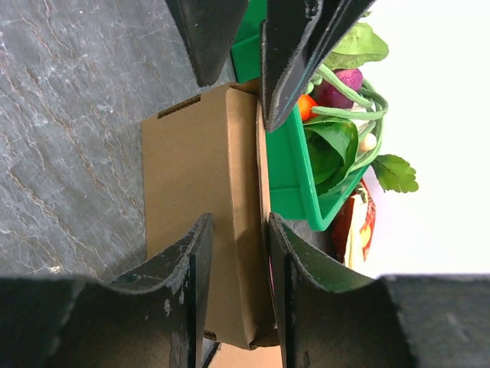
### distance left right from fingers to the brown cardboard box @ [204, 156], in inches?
left by 0.7 inches

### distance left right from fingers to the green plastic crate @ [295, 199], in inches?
right by 2.2 inches

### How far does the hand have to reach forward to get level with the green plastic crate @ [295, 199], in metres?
approx. 0.099 metres

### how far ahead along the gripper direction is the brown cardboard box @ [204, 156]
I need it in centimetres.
approx. 3.0 centimetres

